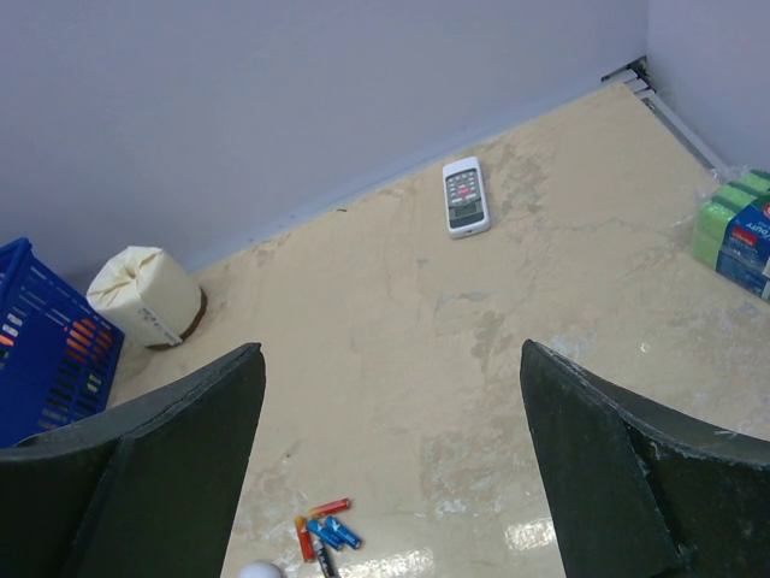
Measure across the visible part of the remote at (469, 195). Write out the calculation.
True span ≈ 5.2 cm
Edge pixels: (445, 200), (484, 193)
Span in pixels = sqrt((484 - 445)^2 + (200 - 193)^2) = 40 px
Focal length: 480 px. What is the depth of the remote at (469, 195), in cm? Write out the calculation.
Distance = focal length * true span / span in pixels = 480 * 5.2 / 40 = 62.4 cm
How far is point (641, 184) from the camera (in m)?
0.545
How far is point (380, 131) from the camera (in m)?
0.699
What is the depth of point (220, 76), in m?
0.607
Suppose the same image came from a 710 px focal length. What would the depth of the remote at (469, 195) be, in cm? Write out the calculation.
Distance = focal length * true span / span in pixels = 710 * 5.2 / 40 = 92.3 cm
